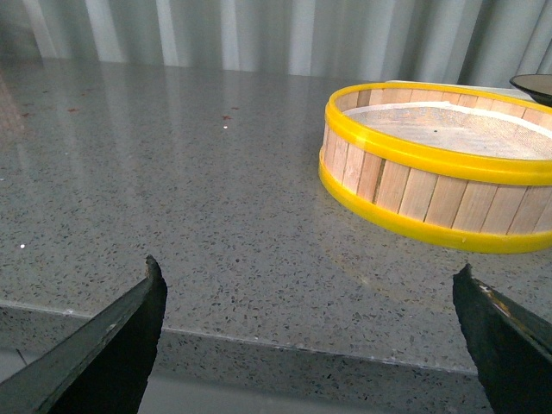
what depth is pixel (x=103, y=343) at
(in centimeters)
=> approximately 6.9 centimeters
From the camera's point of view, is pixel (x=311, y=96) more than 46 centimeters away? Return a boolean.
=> true
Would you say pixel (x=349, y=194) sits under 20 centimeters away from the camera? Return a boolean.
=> false
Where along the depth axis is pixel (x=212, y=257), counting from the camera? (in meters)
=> approximately 0.218 meters
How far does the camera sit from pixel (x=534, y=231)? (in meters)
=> approximately 0.226 meters
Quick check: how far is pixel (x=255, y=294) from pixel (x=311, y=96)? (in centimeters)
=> approximately 51.9 centimeters
